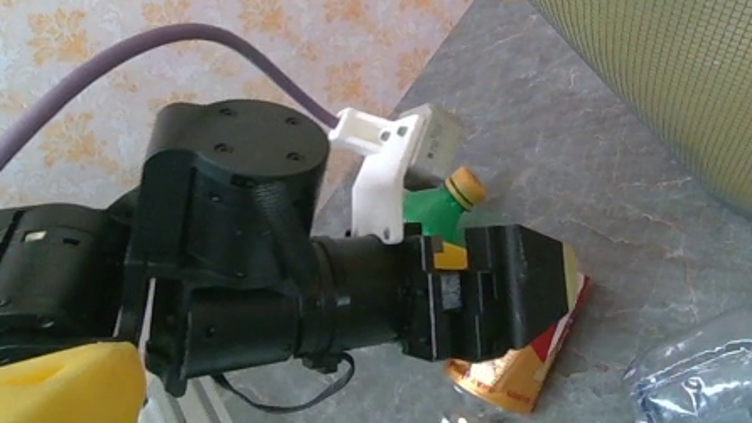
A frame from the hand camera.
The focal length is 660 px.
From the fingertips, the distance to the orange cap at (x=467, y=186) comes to 40.8 centimetres.
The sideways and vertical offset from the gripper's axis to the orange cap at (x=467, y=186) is 0.6 centimetres to the left and 18.6 centimetres down.
